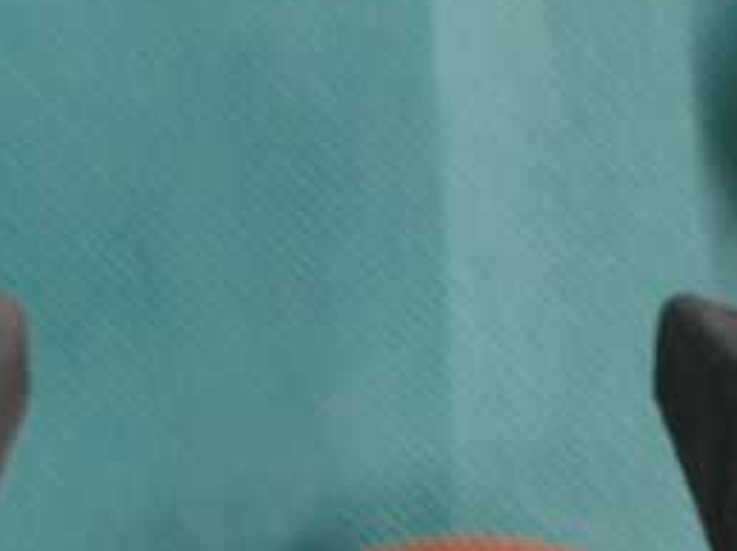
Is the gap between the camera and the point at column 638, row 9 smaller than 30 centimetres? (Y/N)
Y
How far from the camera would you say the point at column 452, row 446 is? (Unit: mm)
202 millimetres
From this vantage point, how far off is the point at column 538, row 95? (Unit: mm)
200 millimetres
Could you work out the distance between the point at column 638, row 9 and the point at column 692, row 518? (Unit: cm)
6 centimetres
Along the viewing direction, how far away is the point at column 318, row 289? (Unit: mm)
199 millimetres
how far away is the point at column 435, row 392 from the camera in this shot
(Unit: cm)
20 centimetres
